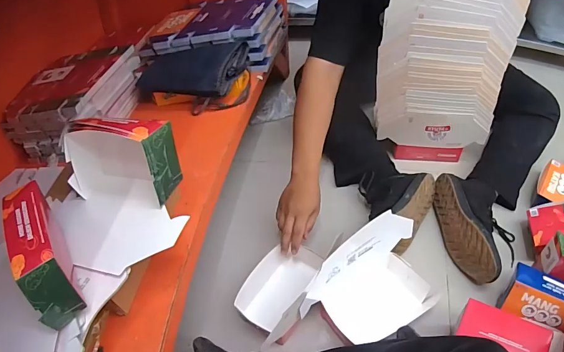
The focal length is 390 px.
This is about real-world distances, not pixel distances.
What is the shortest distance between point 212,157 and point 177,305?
0.319 m

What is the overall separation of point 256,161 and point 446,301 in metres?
0.600

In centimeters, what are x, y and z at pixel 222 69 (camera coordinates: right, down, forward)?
(-14.6, -24.8, 87.3)

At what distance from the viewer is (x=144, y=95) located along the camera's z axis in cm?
99.1

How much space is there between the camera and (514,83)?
0.908 meters

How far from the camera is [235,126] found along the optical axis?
85.5 cm

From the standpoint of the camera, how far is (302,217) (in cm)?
76.6

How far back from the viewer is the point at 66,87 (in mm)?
838

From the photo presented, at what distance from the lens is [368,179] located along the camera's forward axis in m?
0.878

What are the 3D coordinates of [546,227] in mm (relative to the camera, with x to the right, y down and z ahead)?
(578, 96, 700)

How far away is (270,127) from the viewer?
1.140 m

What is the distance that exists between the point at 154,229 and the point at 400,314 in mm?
467

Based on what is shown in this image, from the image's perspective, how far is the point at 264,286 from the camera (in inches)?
29.25

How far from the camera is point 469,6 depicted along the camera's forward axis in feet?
2.172

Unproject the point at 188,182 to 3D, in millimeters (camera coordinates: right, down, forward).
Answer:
(-188, 7, 761)

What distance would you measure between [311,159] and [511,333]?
0.515 meters

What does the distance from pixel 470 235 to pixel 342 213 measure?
11.89 inches

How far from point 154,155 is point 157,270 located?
0.677ft
